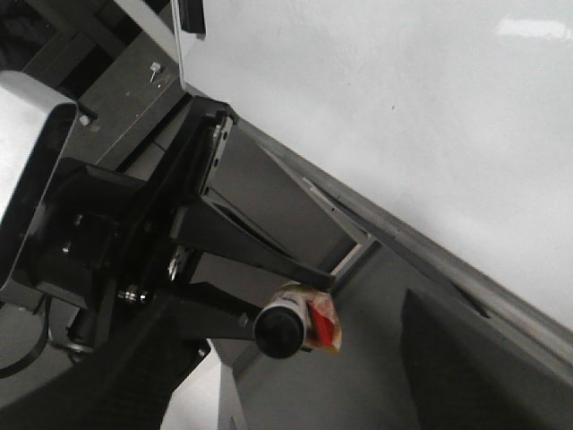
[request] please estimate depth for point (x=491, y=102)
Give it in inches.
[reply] 10.1
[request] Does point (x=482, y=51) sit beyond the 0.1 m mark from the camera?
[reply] Yes.
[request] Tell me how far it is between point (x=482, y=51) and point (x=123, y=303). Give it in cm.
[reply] 23.4
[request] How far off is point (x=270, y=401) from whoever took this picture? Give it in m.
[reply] 1.429
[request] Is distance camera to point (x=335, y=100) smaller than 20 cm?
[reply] No.
